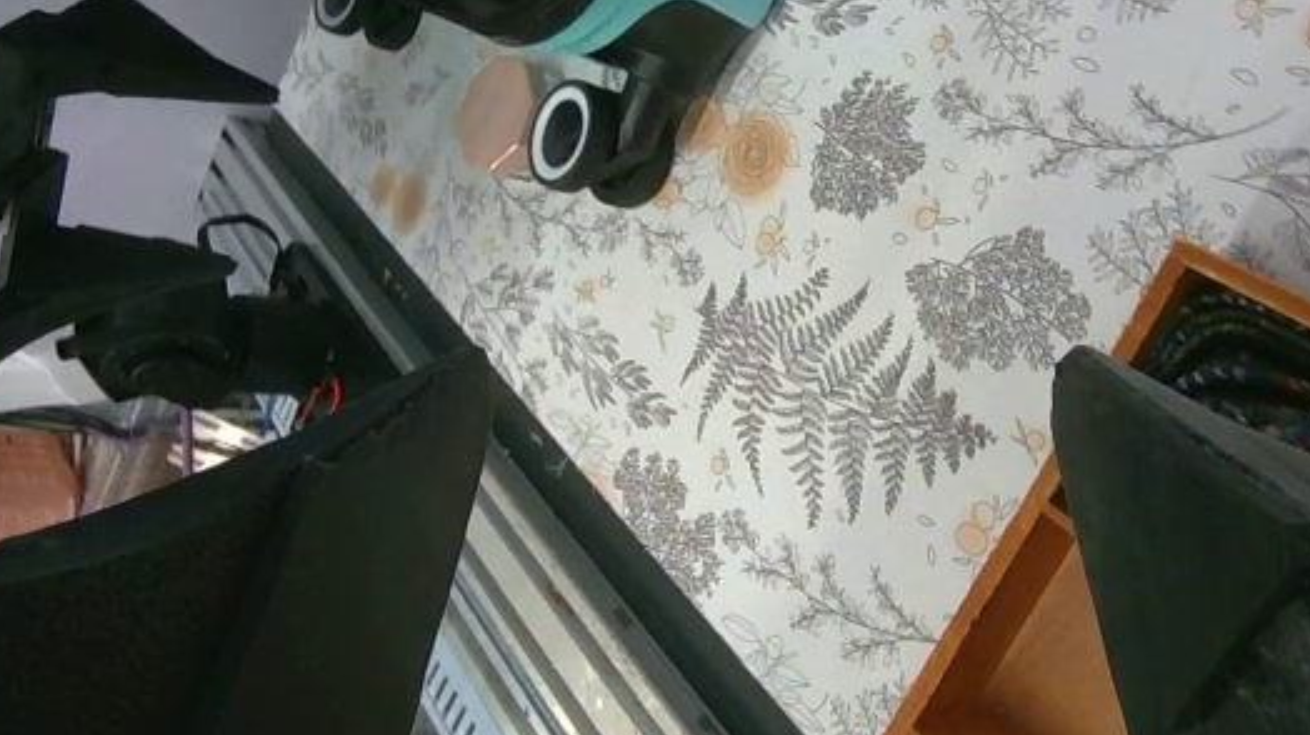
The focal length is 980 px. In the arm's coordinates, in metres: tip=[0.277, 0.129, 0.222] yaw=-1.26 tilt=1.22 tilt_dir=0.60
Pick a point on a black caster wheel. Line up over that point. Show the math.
Black caster wheel: pixel (573, 123)
Going straight down, the gripper lands at: (1190, 434)
Gap right in the image ≈ -0.251 m
Gap up in the image ≈ 0.151 m
Image right, in the arm's axes = (cos(yaw), sin(yaw)) = (cos(-1.26), sin(-1.26)) = (0.306, -0.952)
Image up, in the arm's axes = (-sin(yaw), cos(yaw)) = (0.952, 0.306)
Move = gap right × image right + gap up × image up = -0.251 × (0.306, -0.952) + 0.151 × (0.952, 0.306) = (0.067, 0.285) m
Target = tip + move = (0.277, 0.129) + (0.067, 0.285) = (0.344, 0.414) m
Length of the move = √(0.067² + 0.285²) = 0.293 m
Lined up before the move (within 0.02 m)? 0.293 ≥ 0.02, so no
